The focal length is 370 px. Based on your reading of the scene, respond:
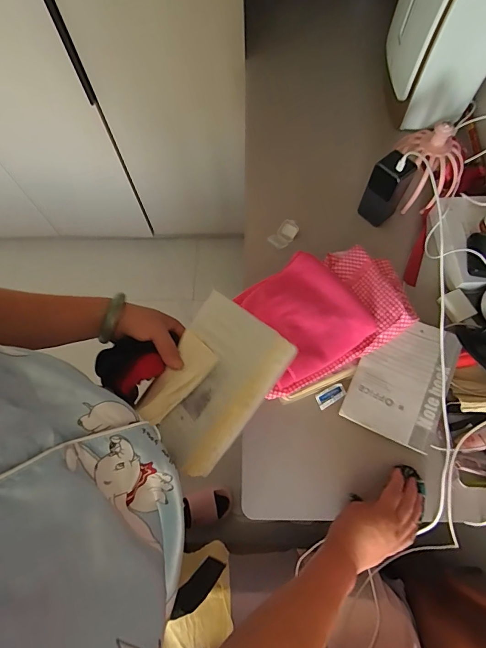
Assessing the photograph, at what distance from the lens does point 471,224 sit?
659 millimetres

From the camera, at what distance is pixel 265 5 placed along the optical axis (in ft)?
3.239

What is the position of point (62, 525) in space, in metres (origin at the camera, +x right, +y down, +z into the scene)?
(-0.105, 0.117, 0.213)

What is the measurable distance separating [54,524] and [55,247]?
178.4 cm

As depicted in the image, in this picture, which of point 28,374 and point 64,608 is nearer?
point 64,608

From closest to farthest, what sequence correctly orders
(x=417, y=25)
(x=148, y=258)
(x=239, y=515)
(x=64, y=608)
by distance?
(x=64, y=608), (x=417, y=25), (x=239, y=515), (x=148, y=258)

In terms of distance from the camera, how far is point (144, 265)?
175.4 centimetres

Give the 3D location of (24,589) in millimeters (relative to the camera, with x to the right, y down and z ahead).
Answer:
(-107, 130, 179)

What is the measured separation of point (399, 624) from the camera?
2.336 feet

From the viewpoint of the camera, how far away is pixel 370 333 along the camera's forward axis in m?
0.569

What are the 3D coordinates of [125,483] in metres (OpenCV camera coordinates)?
(-0.093, 0.126, 0.289)

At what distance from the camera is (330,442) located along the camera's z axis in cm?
57.7

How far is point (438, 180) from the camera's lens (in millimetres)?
656

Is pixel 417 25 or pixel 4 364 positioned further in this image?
pixel 417 25

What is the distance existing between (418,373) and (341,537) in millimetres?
271

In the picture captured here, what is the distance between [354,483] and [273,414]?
0.158m

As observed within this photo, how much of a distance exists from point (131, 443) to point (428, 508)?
1.513ft

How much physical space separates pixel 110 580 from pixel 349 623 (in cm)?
68.6

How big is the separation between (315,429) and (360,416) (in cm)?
7.4

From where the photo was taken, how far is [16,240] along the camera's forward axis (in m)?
1.726

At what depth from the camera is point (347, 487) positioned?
0.550 metres

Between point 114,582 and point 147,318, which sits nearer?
point 114,582

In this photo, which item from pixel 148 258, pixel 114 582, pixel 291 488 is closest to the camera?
pixel 114 582
